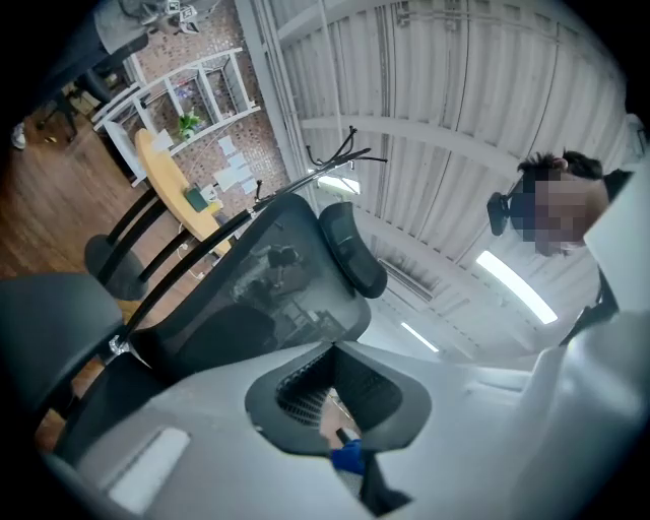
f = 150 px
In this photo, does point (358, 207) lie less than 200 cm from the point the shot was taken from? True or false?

false

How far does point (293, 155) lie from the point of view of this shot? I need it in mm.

It's 2611 mm away.

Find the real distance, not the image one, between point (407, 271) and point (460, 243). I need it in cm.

Straight line: 128.4 cm.

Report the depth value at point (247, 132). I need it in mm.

Looks like 1926 mm.

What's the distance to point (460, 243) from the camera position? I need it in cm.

Depth: 169.6 cm.

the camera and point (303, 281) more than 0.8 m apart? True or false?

false

